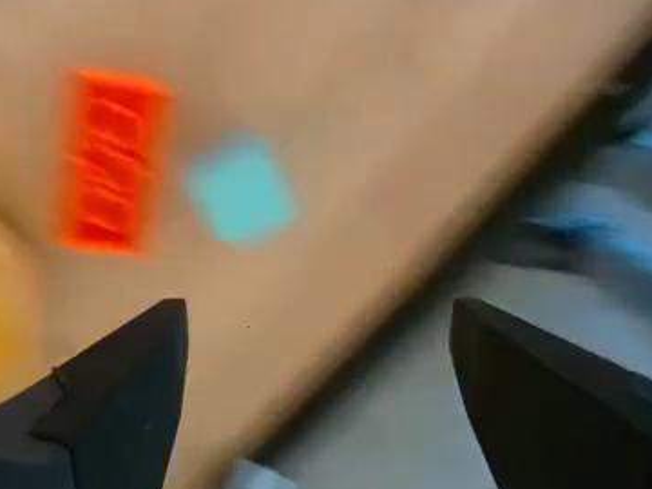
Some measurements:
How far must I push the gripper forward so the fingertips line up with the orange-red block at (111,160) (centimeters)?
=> The orange-red block at (111,160) is 10.6cm ahead.
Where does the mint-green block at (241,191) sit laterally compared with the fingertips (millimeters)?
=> About 16mm left, I think.
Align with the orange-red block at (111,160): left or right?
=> The answer is left.
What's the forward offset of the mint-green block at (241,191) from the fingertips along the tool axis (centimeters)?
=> Around 10.7cm forward.
